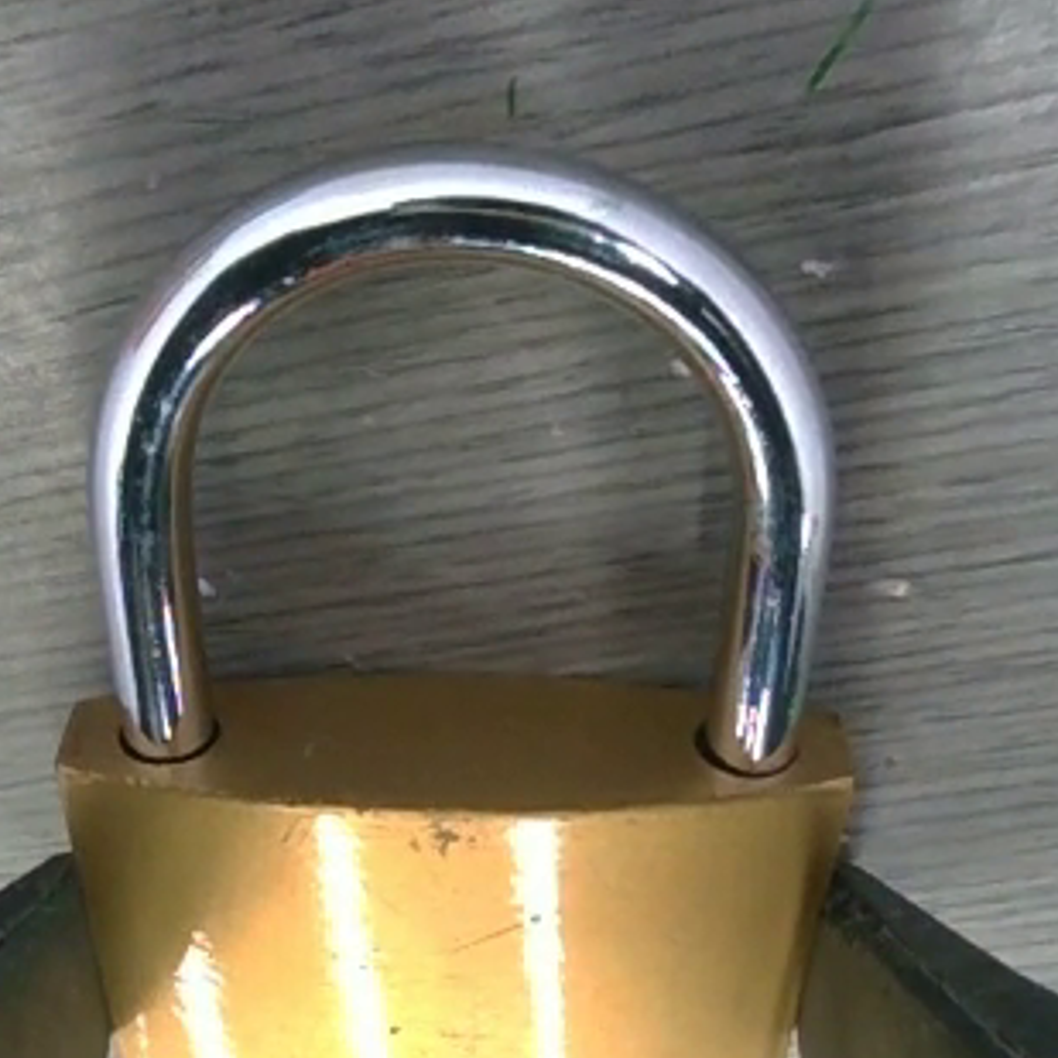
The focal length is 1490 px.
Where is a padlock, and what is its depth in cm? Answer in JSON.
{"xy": [450, 881], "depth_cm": 11.9}
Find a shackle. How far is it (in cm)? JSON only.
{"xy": [501, 210], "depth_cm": 9.6}
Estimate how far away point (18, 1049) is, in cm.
11.2
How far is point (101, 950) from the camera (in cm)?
13.2
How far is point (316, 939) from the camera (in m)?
0.123
